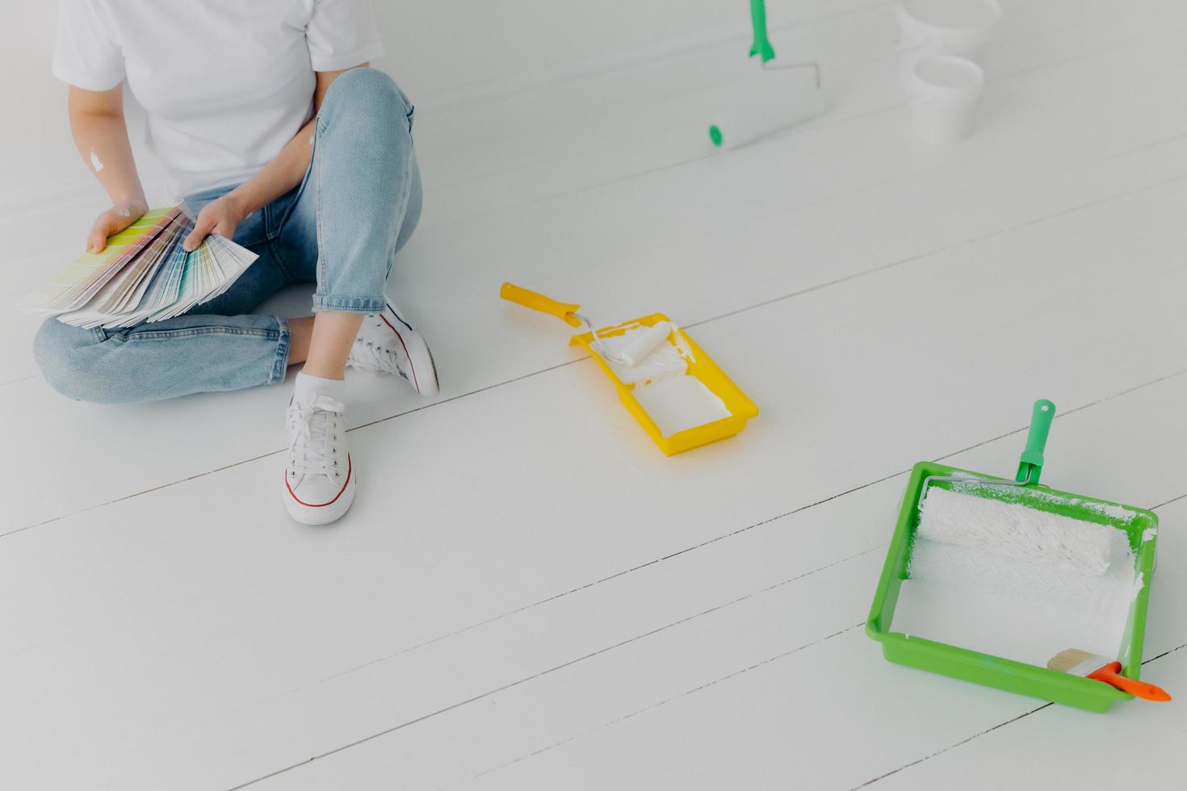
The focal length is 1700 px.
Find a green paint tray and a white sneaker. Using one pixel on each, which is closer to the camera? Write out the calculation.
Green paint tray: at (999, 664), depth ≈ 207.8 cm
White sneaker: at (318, 462), depth ≈ 237.5 cm
Depths: 207.8 < 237.5
Closer: green paint tray
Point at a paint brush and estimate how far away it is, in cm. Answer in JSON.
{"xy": [1104, 672], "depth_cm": 206.2}
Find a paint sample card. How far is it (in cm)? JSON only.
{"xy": [143, 275], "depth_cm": 235.4}
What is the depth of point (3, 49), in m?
2.691
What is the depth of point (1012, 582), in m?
2.204
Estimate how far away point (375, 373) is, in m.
2.610
